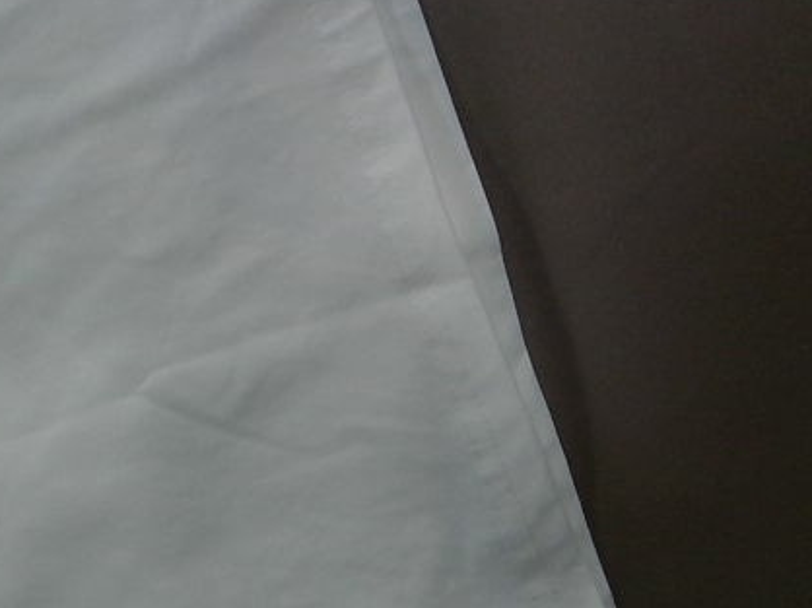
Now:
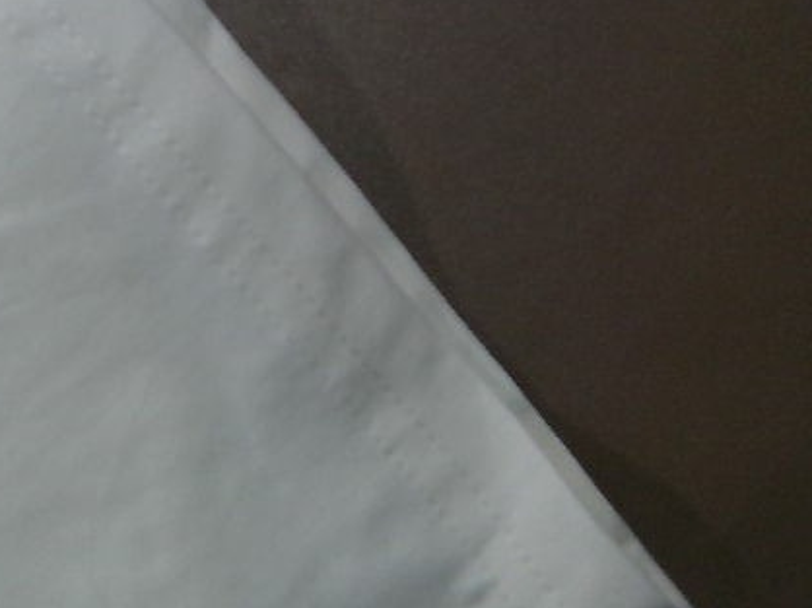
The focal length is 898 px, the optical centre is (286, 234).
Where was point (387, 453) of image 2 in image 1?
[537, 607]
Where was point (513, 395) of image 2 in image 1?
[611, 604]
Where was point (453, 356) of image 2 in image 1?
[588, 574]
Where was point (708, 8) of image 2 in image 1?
[789, 450]
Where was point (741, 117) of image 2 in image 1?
[783, 511]
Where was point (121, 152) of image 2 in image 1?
[454, 413]
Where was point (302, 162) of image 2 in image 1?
[545, 452]
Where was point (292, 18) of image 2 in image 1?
[566, 376]
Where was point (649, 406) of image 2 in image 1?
out of view
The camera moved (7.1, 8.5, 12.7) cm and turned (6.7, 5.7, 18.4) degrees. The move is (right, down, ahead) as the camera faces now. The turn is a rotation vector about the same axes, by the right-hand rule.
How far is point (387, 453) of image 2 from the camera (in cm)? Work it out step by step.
In image 1: (537, 607)
Lens distortion: small
Without the rotation = (537, 607) rotated by (-6.7, -5.7, -18.4) degrees = (578, 633)
Disparity in x = 578 - 387 = 191 px
Pixels from centre = 578 - 286 = 292 px
Depth = (focal length × move right - pixels from centre × move ahead) / disparity = (898 × 7.1 - 292 × 12.7) / 191 = (6375.8 - 3708.4) / 191 = 2667.4 / 191 = 14.0 cm
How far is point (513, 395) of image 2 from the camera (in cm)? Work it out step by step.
In image 1: (611, 604)
Lens distortion: small
Without the rotation = (611, 604) rotated by (-6.7, -5.7, -18.4) degrees = (644, 603)
Disparity in y = 603 - 395 = 208 px
Pixels from centre = 603 - 234 = 369 px
Depth = (focal length × move down - pixels from centre × move ahead) / disparity = (898 × 8.5 - 369 × 12.7) / 208 = (7633 - 4686.3) / 208 = 2946.7 / 208 = 14.2 cm
